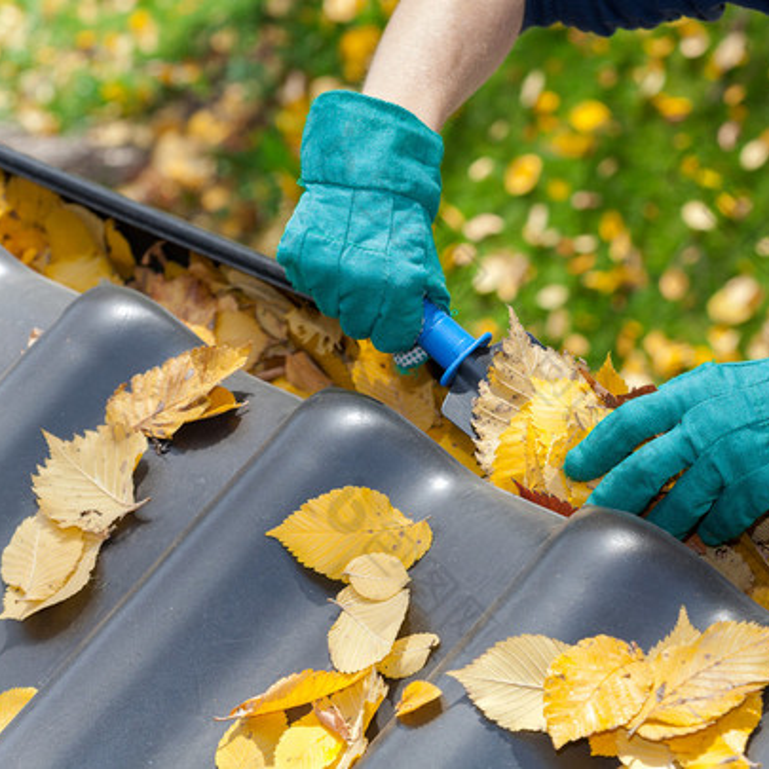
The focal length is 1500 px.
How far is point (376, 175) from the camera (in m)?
1.067
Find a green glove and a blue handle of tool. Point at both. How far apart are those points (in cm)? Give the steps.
Green glove: pixel (756, 433), depth ≈ 95.9 cm
Blue handle of tool: pixel (447, 340), depth ≈ 102.9 cm
Difference in the image plane ≈ 21.3 cm
Depth difference = 102.9 - 95.9 = 7.0 cm
Distance = √(difference in the image plane² + depth difference²) = √(21.3² + 7.0²) = 22.4 cm
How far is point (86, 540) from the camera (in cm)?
93.0
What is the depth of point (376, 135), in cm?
107.0
